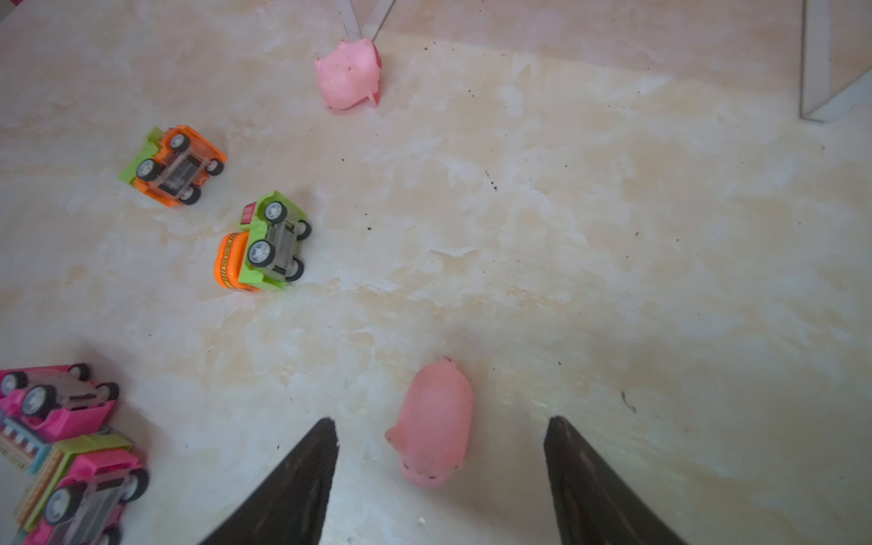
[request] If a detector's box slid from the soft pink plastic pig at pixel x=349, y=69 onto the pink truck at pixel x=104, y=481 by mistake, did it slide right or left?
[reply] left
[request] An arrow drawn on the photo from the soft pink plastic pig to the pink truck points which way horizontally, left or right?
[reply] left
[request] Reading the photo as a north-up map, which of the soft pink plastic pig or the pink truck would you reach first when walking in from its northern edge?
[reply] the soft pink plastic pig
